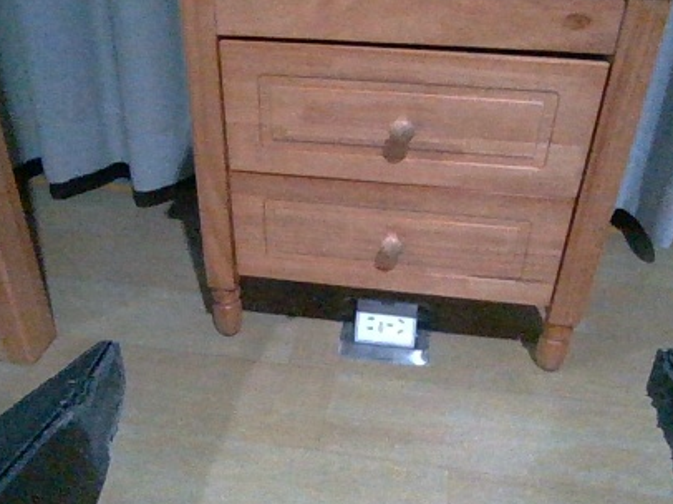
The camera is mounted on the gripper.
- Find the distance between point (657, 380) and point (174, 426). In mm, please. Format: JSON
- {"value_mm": 706}
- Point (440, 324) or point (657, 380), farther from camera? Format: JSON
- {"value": "point (440, 324)"}
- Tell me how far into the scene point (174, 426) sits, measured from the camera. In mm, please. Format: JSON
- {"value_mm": 746}
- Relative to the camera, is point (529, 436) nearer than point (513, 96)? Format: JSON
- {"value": false}
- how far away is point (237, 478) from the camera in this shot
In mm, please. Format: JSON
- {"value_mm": 695}
